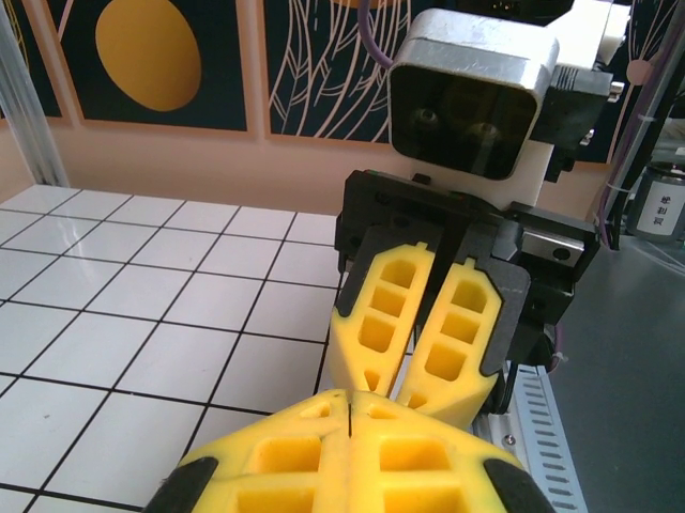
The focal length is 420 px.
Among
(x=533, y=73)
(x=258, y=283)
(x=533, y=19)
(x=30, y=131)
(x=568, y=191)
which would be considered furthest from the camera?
(x=30, y=131)

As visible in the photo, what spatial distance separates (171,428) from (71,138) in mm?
655

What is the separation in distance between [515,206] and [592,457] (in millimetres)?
332

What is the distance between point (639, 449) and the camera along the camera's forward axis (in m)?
0.384

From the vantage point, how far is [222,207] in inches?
28.67

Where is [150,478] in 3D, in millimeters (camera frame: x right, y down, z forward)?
(-158, 182, 348)

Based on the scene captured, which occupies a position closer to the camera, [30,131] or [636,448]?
[636,448]

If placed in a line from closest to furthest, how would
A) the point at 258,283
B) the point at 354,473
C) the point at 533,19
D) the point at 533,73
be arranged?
1. the point at 354,473
2. the point at 533,73
3. the point at 533,19
4. the point at 258,283

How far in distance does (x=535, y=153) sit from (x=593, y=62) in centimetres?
3.6

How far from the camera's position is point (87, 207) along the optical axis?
71.0 cm

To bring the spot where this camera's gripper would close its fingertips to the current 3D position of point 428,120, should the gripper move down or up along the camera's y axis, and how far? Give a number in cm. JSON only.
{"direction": "up", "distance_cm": 7.6}

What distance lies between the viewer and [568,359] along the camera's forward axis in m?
0.471

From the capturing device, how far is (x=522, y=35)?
0.358 ft

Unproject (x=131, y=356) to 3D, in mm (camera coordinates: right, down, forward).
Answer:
(-225, 105, 452)

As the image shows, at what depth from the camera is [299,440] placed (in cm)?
7.1

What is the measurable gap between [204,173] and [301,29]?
0.308 metres

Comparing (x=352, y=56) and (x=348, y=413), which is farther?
(x=352, y=56)

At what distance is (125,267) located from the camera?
0.579 m

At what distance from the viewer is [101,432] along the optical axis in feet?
1.243

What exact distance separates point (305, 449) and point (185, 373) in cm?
40.6

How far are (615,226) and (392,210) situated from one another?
25.89 inches

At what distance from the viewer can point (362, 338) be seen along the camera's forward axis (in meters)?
0.140

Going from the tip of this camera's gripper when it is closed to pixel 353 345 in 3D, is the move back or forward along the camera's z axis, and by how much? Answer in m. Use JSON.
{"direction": "forward", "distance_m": 0.040}

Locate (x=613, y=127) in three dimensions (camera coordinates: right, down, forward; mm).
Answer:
(417, -201, 640)

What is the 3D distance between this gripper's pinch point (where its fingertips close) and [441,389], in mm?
43

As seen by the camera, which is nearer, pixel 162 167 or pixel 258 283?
pixel 258 283

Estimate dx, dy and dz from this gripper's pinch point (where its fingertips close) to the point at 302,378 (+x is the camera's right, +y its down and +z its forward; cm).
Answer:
(-4.1, 9.0, 34.4)
